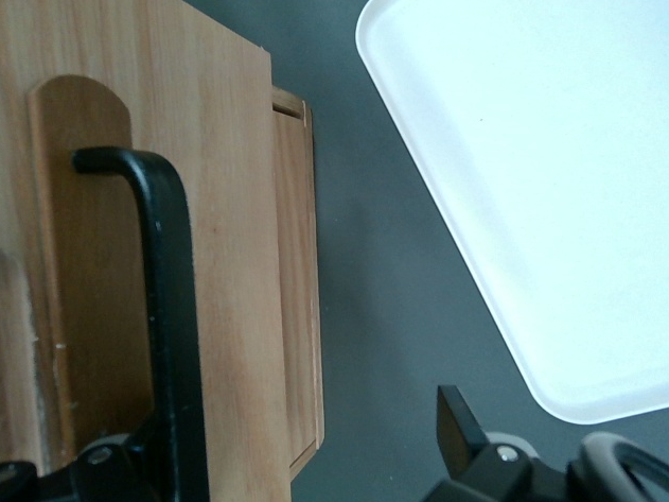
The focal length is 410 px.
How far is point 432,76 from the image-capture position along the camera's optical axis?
1.110ft

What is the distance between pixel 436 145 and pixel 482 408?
22.9 centimetres

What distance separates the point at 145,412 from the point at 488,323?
275 millimetres

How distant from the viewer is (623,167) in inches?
11.33

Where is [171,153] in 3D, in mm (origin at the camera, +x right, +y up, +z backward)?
(-70, 42, -174)

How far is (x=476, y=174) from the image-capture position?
0.331 meters

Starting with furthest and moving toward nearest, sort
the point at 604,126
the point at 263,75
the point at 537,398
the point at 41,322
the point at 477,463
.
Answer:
the point at 537,398 → the point at 604,126 → the point at 263,75 → the point at 41,322 → the point at 477,463

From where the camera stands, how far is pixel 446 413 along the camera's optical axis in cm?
11.8

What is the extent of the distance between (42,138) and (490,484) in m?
0.157

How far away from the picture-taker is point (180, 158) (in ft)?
0.587

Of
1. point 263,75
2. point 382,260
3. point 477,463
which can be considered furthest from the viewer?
point 382,260

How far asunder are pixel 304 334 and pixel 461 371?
0.477 ft

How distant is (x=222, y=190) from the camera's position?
0.200 m

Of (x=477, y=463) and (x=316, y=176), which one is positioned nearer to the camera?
(x=477, y=463)

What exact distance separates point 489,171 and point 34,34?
29.5cm

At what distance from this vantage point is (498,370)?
34.1 centimetres

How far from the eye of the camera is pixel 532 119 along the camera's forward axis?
1.016 ft

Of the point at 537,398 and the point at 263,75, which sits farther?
the point at 537,398

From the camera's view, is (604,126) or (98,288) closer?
(98,288)

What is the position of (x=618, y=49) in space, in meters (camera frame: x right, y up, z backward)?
(0.199, 0.141, -0.283)

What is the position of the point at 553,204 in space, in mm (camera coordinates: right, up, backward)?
(168, 36, -309)

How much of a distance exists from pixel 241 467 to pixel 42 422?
3.77 inches

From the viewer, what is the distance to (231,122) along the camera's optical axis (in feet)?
0.685
